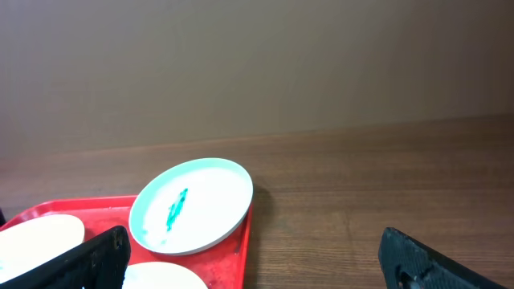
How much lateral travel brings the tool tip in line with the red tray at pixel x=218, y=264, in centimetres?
My estimate is 4.3 centimetres to the left.
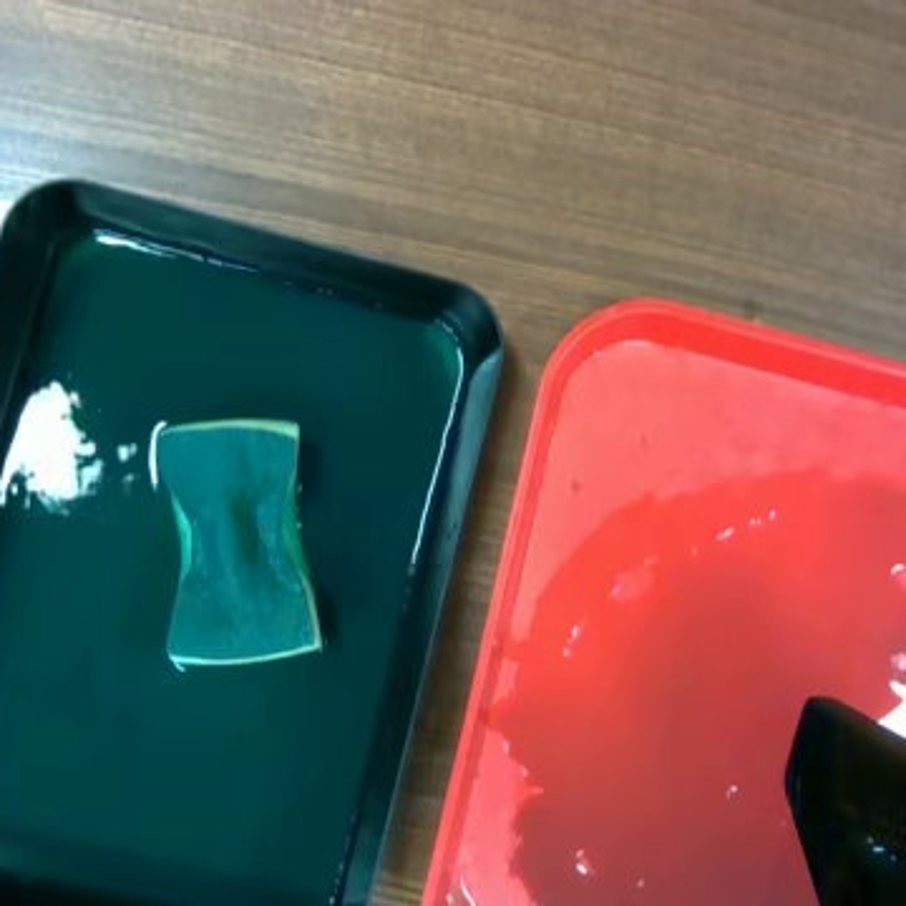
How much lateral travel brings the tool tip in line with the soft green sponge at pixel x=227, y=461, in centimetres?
My estimate is 5.6 centimetres to the left.
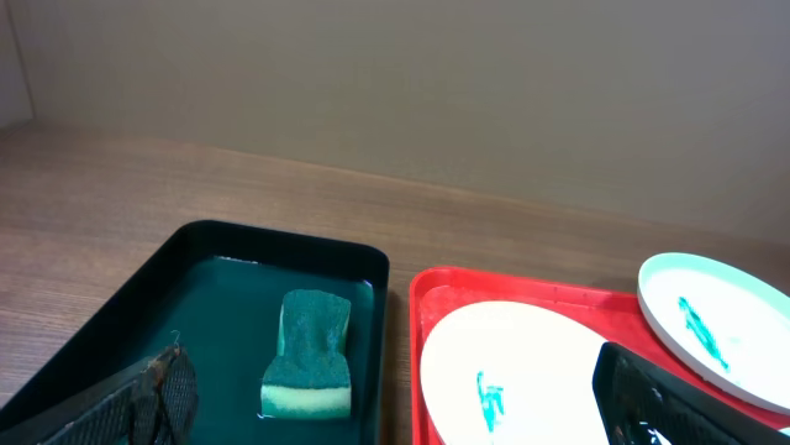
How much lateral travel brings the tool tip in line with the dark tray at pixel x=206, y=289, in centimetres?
My estimate is 16.0 centimetres to the left.
